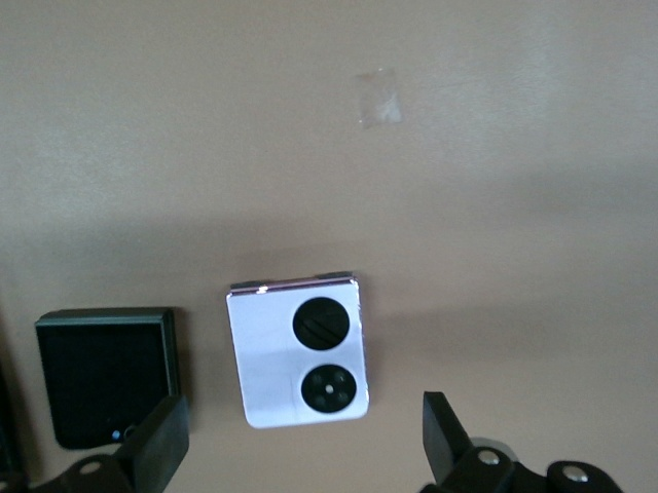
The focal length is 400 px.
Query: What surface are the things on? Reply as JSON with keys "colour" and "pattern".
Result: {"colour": "beige", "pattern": "plain"}
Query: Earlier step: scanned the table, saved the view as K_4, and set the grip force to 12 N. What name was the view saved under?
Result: The view was saved as K_4.
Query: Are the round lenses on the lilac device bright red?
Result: No, they're black.
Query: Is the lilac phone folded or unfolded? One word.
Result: Folded
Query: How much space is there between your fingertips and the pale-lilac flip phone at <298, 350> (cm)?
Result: About 6.8 cm.
